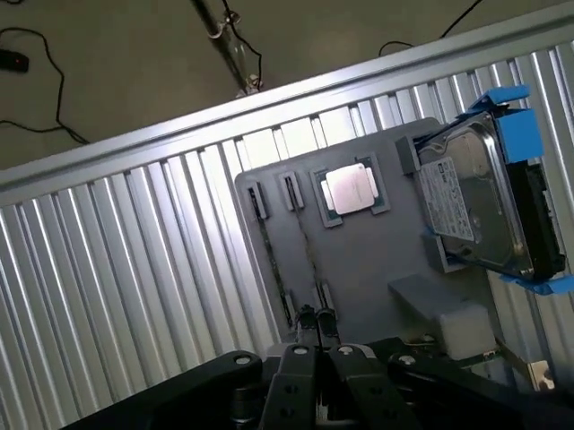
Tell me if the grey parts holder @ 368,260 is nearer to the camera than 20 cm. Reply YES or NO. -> NO
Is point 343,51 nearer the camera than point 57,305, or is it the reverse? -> Point 57,305
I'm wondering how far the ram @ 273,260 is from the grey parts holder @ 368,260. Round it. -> 9 cm
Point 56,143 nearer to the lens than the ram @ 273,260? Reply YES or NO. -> NO
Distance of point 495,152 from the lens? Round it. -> 20 cm
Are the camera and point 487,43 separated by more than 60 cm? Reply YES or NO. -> NO
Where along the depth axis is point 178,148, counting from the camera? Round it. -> 36 cm
